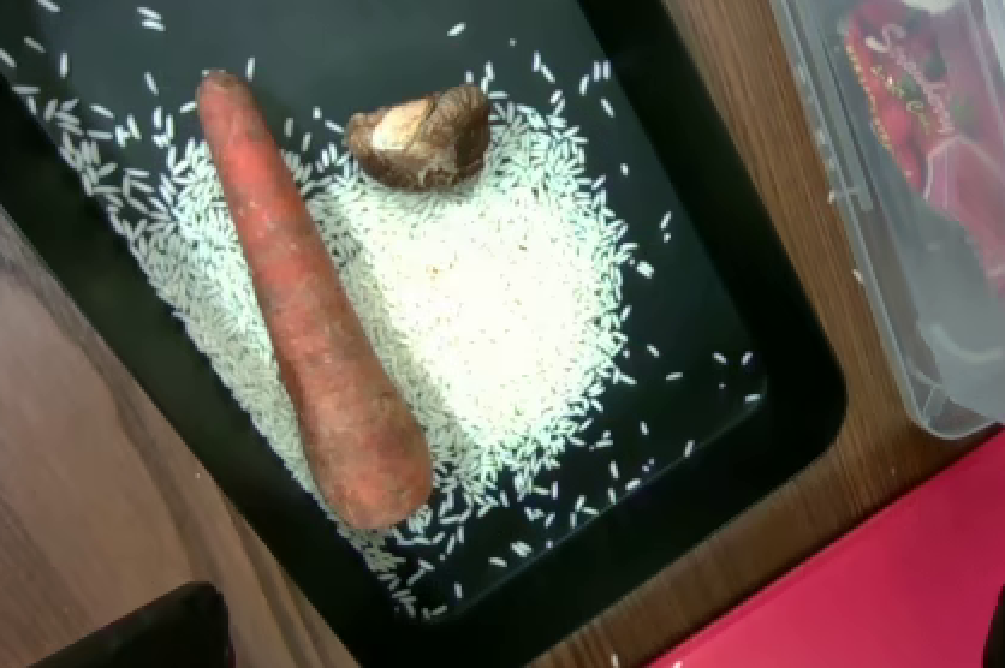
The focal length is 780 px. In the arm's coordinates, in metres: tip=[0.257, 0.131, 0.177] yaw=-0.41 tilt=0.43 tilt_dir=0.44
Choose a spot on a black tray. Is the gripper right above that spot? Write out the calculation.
Black tray: at (438, 659)
Spot straight below the gripper: (456, 375)
Error right in the image ≈ -0.009 m
Error up in the image ≈ -0.097 m
Image right, in the arm's axes = (cos(yaw), sin(yaw)) = (cos(-0.41), sin(-0.41)) = (0.917, -0.399)
Image up, in the arm's axes = (-sin(yaw), cos(yaw)) = (0.399, 0.917)
Move = error right × image right + error up × image up = -0.009 × (0.917, -0.399) + (-0.097) × (0.399, 0.917) = (-0.047, -0.085) m
New position = tip + move = (0.257, 0.131) + (-0.047, -0.085) = (0.210, 0.046) m
Length of the move = √((-0.047)² + (-0.085)²) = 0.097 m
Lined up (within 0.02 m)? 0.097 ≥ 0.02, so no
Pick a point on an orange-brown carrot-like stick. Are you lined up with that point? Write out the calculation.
Orange-brown carrot-like stick: at (364, 440)
Spot straight below the gripper: (456, 375)
Error right in the image ≈ -0.031 m
Error up in the image ≈ -0.012 m
Image right, in the arm's axes = (cos(yaw), sin(yaw)) = (cos(-0.41), sin(-0.41)) = (0.917, -0.399)
Image up, in the arm's axes = (-sin(yaw), cos(yaw)) = (0.399, 0.917)
Move = error right × image right + error up × image up = -0.031 × (0.917, -0.399) + (-0.012) × (0.399, 0.917) = (-0.033, 0.001) m
New position = tip + move = (0.257, 0.131) + (-0.033, 0.001) = (0.224, 0.132) m
Length of the move = √((-0.033)² + 0.001²) = 0.033 m
Lined up (within 0.02 m)? 0.033 ≥ 0.02, so no
